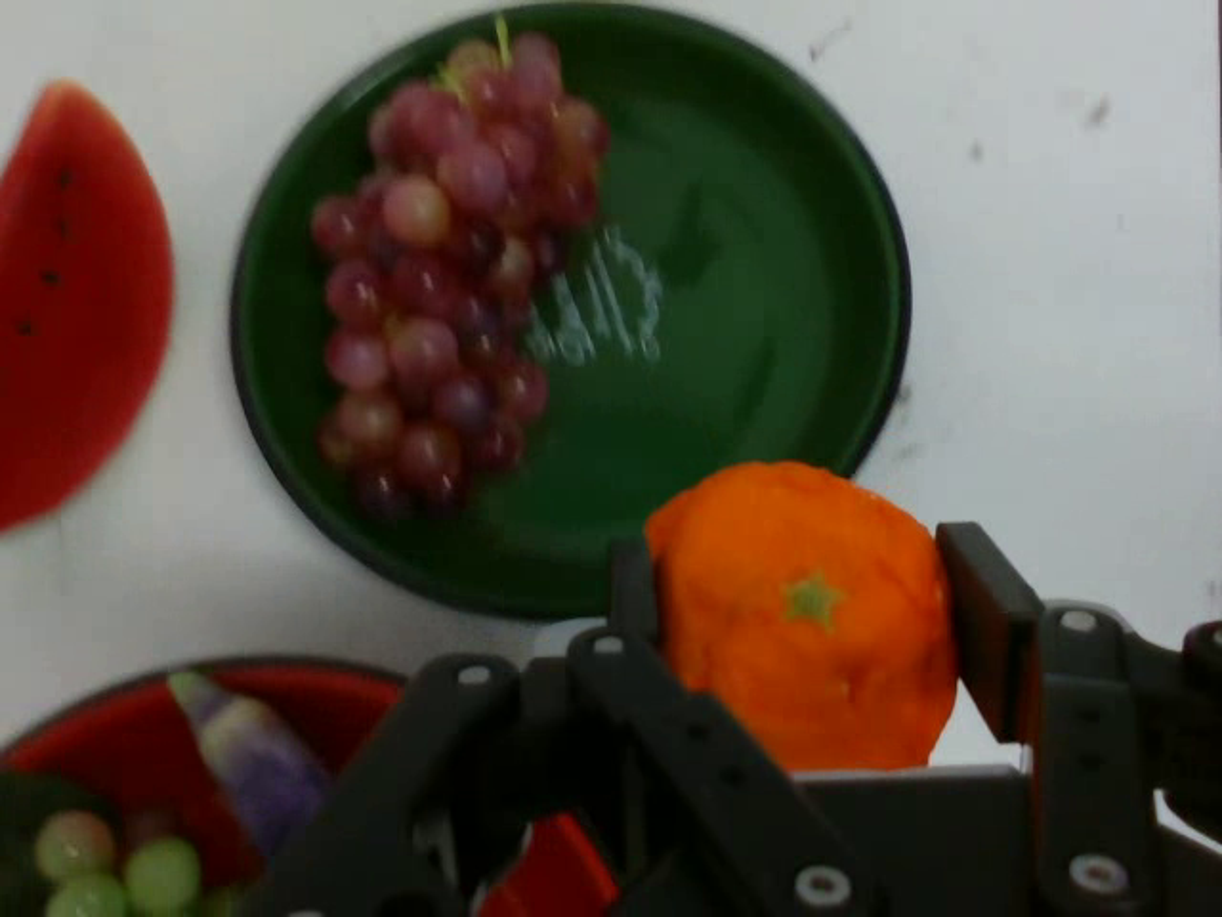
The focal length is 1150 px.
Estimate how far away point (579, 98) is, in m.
0.422
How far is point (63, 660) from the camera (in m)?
0.382
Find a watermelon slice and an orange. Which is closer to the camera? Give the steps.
Watermelon slice: pixel (77, 306), depth ≈ 36.5 cm
Orange: pixel (804, 612), depth ≈ 17.0 cm
Compare the depths: 17.0 < 36.5
Closer: orange
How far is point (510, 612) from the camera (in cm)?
34.9
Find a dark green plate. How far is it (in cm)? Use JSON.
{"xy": [764, 249], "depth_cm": 40.7}
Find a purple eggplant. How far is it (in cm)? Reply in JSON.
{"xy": [260, 755], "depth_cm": 32.4}
